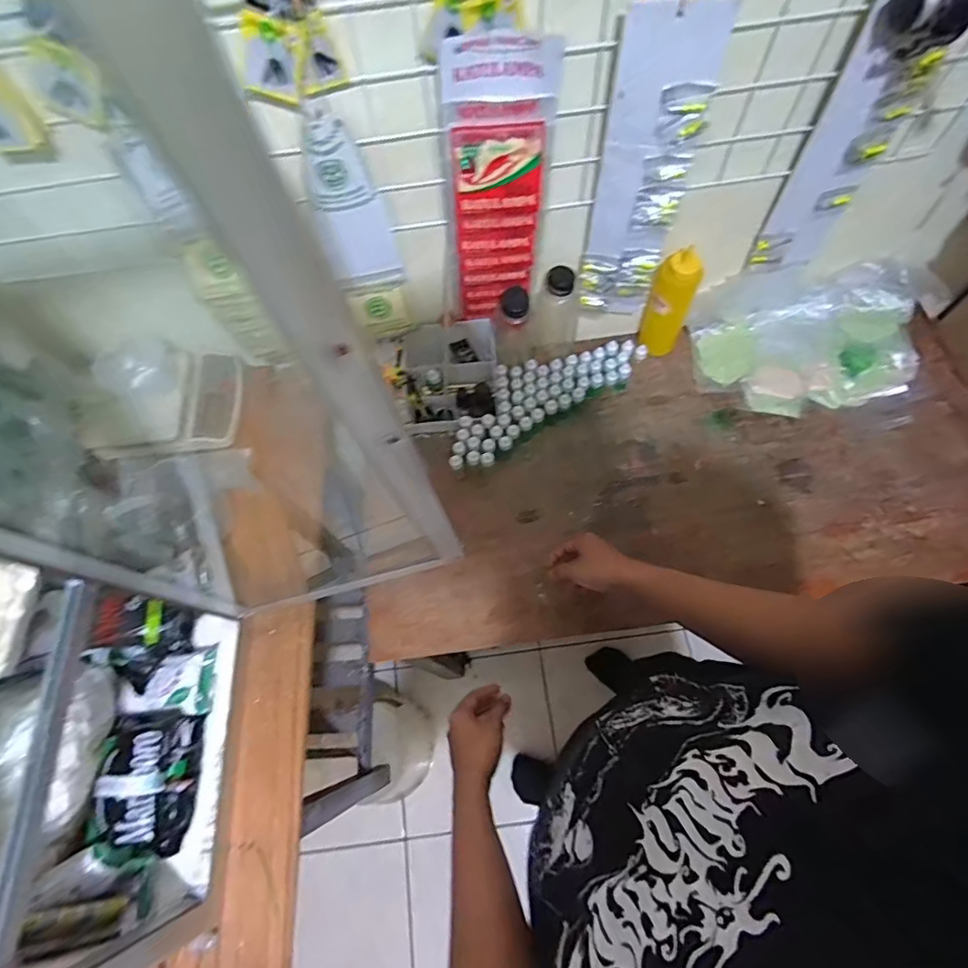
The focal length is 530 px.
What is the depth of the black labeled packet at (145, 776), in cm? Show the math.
Edge pixels: (160, 711), (134, 856)
Physical size ~ 15.6 cm
Size in the image = sqrt((160 - 134)**2 + (856 - 711)**2) = 147 px
Depth = focal length * physical size / size in the image = 530 * 15.6 / 147 = 56.2 cm
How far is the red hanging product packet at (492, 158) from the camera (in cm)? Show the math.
Edge pixels: (492, 31), (492, 316)
Physical size ~ 34.5 cm
Size in the image = 316 - 31 = 285 px
Depth = focal length * physical size / size in the image = 530 * 34.5 / 285 = 64.2 cm
